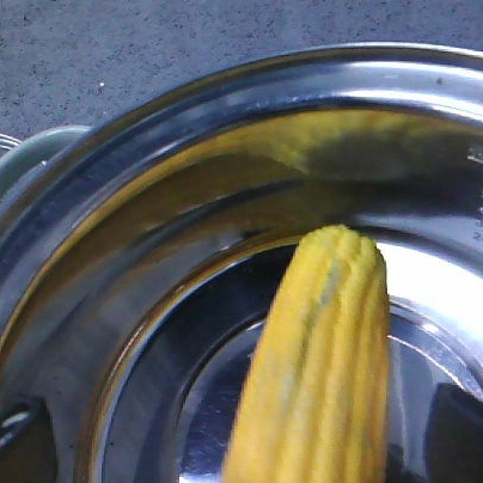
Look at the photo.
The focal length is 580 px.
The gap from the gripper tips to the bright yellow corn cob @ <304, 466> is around 2.4 centimetres.
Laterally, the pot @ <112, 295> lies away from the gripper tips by 4.5 centimetres to the left.
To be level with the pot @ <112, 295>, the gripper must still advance 10.7 centimetres.
